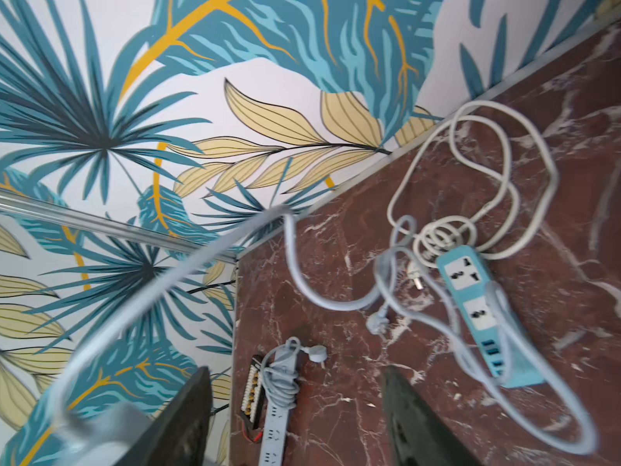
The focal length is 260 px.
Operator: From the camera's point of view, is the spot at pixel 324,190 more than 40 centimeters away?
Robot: Yep
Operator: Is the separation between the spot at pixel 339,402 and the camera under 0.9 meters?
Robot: Yep
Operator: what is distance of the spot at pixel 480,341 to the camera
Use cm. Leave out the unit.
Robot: 34.5
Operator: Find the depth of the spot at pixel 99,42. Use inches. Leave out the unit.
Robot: 14.1
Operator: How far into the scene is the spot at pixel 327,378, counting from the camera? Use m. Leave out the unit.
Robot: 0.537
